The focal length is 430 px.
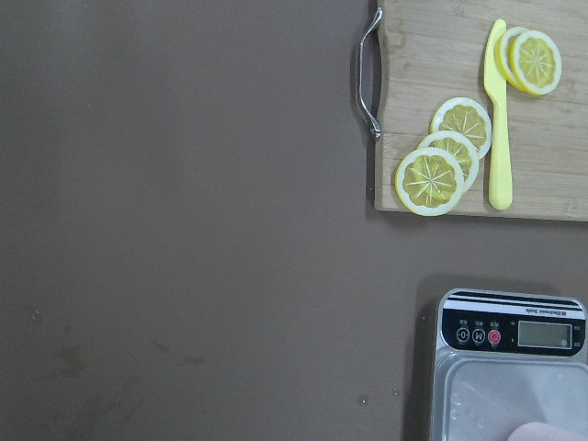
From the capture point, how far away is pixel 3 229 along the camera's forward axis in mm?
315

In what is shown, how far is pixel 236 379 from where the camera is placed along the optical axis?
340mm

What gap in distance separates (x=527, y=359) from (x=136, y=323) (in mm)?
315

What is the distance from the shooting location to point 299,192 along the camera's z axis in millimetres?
359

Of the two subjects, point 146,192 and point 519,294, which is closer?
point 146,192

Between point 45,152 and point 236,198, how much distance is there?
14.8 cm

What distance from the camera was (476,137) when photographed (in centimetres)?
36.9

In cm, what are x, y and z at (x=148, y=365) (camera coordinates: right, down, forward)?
(-11.2, 10.9, 32.8)

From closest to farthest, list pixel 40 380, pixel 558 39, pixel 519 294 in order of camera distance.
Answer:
pixel 40 380
pixel 519 294
pixel 558 39

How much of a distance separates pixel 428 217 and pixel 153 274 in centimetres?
23.7

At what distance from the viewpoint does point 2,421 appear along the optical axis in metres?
0.307

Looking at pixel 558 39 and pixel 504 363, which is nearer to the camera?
pixel 504 363

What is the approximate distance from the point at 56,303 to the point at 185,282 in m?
0.094

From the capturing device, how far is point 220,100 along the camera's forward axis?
13.82 inches

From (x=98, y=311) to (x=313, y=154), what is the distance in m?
0.211

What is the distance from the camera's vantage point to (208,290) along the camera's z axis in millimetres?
340

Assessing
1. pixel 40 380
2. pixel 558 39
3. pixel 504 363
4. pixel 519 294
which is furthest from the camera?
pixel 558 39

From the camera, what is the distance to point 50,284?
12.55 inches

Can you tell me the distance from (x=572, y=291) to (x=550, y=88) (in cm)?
19.0

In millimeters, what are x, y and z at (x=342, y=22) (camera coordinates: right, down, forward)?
(42, -176, 374)

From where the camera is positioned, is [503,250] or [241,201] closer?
[241,201]

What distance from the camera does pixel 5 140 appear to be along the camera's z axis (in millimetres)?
319

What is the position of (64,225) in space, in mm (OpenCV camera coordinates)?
(-174, 2, 323)
